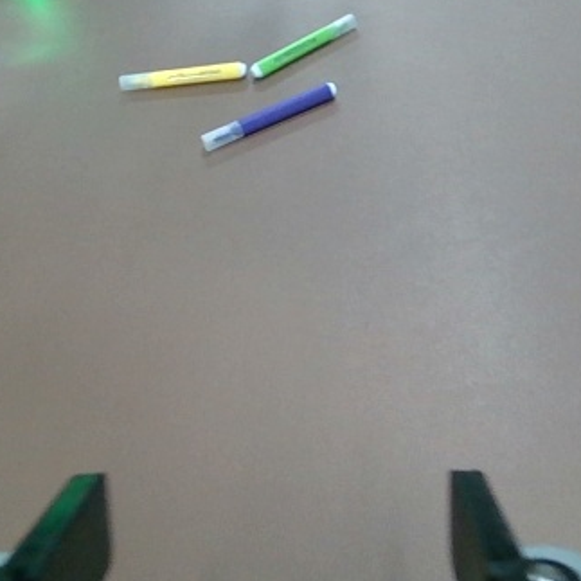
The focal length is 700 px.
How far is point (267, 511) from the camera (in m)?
0.36
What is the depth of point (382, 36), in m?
0.73
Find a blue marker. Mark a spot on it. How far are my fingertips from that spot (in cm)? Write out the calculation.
Where the fingertips would meet: pixel (278, 492), depth ~ 16.4 cm
Blue marker: pixel (274, 114), depth ~ 63.2 cm
Forward = object depth - fingertip depth = 63.2 - 16.4 = 46.8 cm
Right of the fingertips ~ -3.5 cm
Down from the fingertips ~ -17.2 cm
Total distance = sqrt(forward**2 + right**2 + down**2) = sqrt(46.8**2 + (-3.5)**2 + (-17.2)**2) = 50.0 cm
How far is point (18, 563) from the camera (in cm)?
11.7
